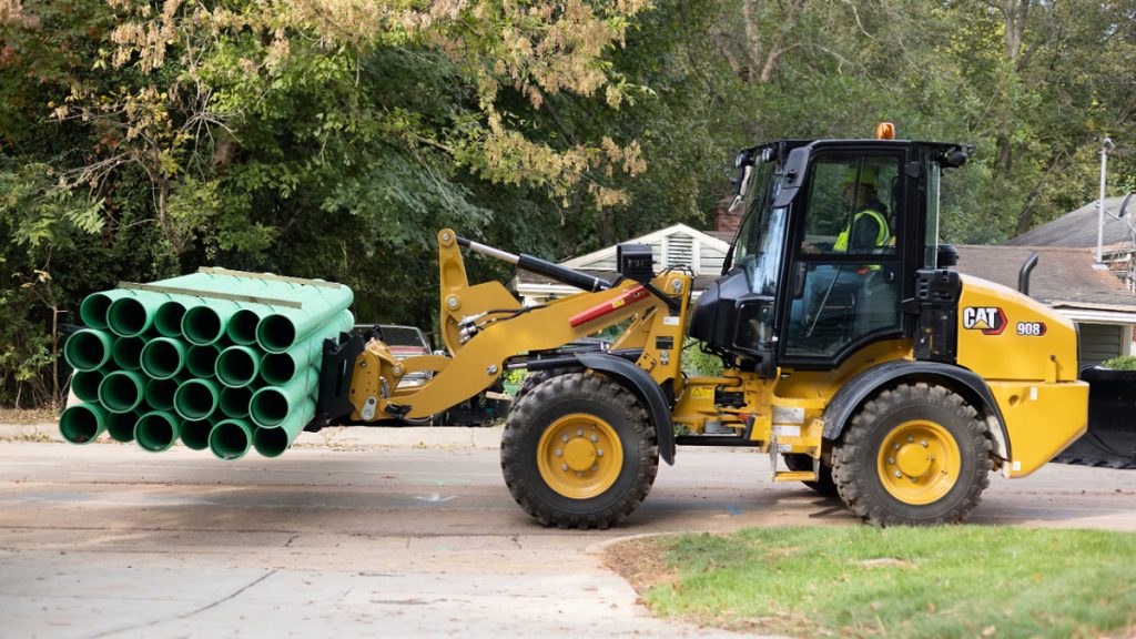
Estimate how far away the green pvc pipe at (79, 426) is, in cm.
949.2
